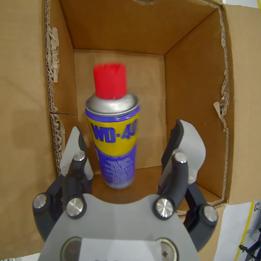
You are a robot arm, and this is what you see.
Prompt: From where this photo was taken, how far away is the point at x=15, y=177?
Response: About 9.4 centimetres

Prompt: Report the depth value at the upright spray can at x=113, y=148.
Response: About 12.9 centimetres

Prompt: Give me the range from the camera to the point at x=206, y=57.
Response: About 18.4 centimetres

